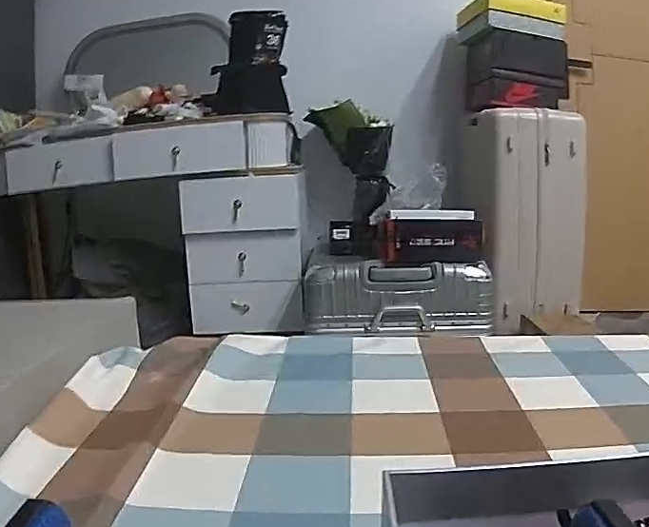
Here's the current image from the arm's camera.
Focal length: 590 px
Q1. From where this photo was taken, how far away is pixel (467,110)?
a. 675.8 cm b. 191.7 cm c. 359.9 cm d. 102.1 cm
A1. b

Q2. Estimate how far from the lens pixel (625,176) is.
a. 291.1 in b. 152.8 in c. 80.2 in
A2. c

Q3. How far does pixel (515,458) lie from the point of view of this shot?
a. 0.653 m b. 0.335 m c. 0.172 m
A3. b

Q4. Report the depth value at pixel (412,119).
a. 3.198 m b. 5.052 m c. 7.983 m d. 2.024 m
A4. d

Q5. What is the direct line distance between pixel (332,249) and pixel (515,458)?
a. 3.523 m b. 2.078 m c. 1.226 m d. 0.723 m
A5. c

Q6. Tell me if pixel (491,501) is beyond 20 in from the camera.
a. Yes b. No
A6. b

